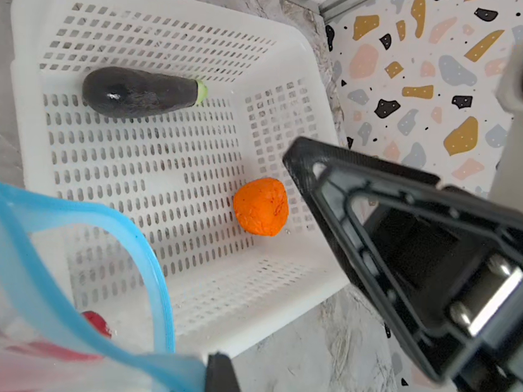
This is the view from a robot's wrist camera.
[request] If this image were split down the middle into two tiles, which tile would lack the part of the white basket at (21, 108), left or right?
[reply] right
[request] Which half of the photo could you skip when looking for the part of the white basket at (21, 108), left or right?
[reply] right
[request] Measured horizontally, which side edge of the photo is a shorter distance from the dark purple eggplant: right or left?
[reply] left
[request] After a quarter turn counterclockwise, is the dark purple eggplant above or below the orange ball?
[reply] below
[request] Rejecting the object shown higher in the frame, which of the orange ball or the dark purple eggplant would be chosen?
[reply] the orange ball
